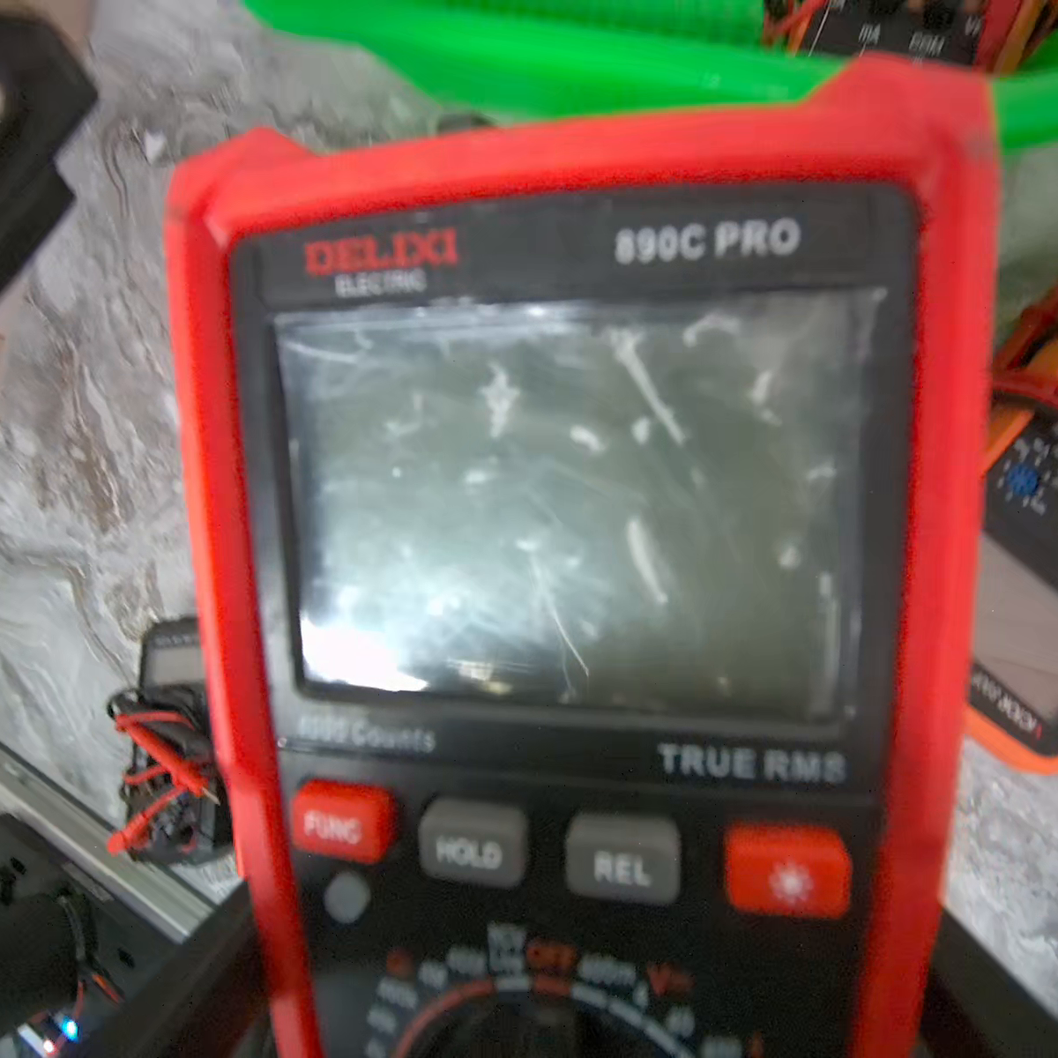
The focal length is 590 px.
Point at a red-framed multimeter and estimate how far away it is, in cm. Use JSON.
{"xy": [585, 383], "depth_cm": 5.7}
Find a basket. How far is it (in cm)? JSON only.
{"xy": [502, 56], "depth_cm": 20.4}
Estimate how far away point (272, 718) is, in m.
0.065
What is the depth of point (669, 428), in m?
0.056
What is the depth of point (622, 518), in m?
0.058
